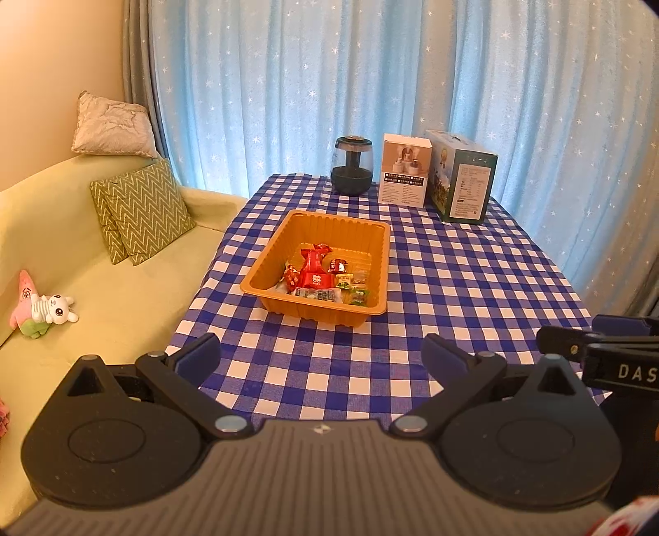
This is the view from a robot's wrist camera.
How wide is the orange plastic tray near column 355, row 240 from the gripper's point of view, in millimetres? 213 mm
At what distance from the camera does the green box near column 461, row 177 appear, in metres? 0.700 m
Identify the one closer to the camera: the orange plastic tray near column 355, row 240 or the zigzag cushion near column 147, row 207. the orange plastic tray
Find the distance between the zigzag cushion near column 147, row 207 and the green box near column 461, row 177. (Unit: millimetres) 1180 mm
